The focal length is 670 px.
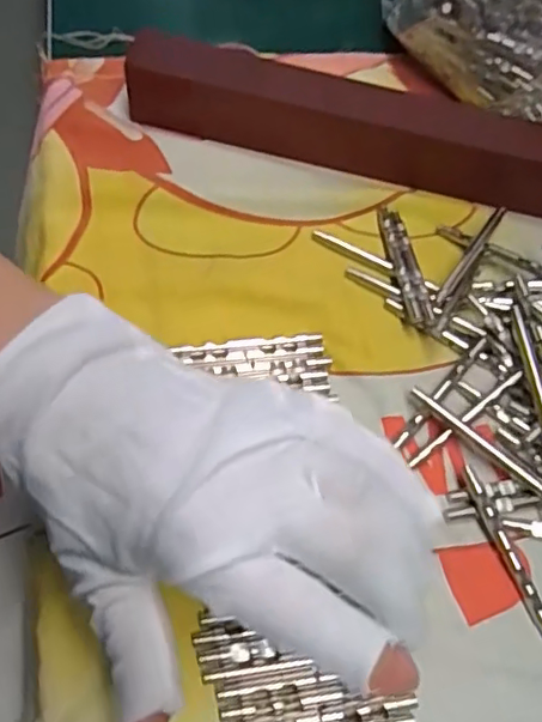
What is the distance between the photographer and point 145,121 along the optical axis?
0.34m

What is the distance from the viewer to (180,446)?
7.90 inches

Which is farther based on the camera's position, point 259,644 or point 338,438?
point 259,644

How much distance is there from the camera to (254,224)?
32.2 centimetres

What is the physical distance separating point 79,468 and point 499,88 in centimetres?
28.5

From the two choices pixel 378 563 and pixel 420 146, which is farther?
pixel 420 146

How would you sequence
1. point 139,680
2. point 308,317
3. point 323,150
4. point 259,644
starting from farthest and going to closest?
point 323,150
point 308,317
point 259,644
point 139,680

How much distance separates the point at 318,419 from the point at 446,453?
0.09 m

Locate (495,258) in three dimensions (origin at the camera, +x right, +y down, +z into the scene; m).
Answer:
(0.109, -0.051, 0.322)

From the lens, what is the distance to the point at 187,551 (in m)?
0.19

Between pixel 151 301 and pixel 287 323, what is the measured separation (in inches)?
2.43

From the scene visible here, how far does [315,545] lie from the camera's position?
0.19 m

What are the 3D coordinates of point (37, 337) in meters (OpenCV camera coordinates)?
(-0.076, -0.009, 0.220)

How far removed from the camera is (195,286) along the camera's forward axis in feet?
0.98

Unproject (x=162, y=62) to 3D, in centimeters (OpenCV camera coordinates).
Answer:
(-5.1, -14.1, 31.1)

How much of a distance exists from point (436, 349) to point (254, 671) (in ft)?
0.50

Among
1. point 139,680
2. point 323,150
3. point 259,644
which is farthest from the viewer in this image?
point 323,150

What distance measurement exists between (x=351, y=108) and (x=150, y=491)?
0.21 metres

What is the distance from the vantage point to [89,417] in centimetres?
20.9

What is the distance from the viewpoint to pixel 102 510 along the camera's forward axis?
198 mm

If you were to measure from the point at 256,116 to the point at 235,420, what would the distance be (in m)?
0.18

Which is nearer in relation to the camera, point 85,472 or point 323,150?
point 85,472

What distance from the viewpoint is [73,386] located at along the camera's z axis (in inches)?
8.46
